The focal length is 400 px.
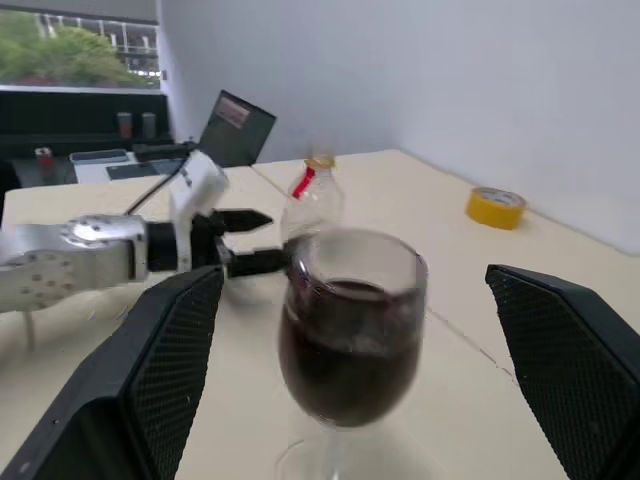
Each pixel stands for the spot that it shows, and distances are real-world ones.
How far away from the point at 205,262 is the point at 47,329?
0.144m

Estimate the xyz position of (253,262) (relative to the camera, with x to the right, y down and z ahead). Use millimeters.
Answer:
(-58, 21, 375)

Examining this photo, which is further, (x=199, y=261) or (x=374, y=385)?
(x=199, y=261)

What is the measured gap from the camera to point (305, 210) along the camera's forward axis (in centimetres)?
37.3

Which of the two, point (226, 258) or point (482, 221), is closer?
point (226, 258)

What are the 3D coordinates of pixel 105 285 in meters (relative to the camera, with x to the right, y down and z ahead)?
(-0.173, 0.037, 0.324)

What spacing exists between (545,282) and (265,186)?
0.594m

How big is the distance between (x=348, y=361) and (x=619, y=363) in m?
0.108

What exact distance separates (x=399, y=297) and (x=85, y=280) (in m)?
0.267

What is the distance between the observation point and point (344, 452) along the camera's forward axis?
26.9 centimetres

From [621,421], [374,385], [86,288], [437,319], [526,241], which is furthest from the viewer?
[526,241]

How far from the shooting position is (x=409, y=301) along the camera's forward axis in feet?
0.518

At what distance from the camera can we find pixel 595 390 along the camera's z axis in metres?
0.065

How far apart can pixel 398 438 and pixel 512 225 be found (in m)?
0.446

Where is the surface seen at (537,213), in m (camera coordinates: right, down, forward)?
(0.389, -0.048, 0.681)

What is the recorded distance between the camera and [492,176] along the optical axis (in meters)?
0.737

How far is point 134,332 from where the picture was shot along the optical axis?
0.219 feet

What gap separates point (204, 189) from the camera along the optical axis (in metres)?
0.313

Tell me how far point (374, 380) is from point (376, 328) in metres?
0.025

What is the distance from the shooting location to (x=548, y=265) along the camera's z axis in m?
0.525

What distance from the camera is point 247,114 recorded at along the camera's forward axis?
0.910m

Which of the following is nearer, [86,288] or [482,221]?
[86,288]

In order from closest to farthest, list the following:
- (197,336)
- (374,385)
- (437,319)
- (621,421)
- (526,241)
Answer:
(621,421) < (197,336) < (374,385) < (437,319) < (526,241)
